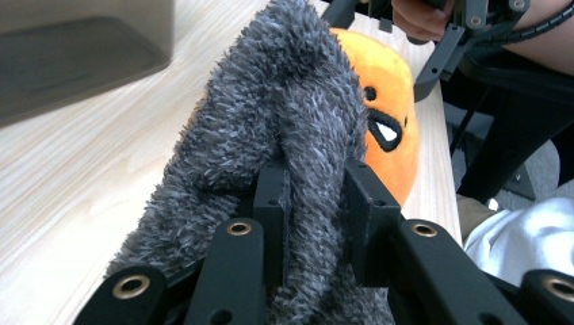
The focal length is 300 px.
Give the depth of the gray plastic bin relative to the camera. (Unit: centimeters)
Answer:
20.6
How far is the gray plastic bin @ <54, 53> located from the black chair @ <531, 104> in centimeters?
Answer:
52.7
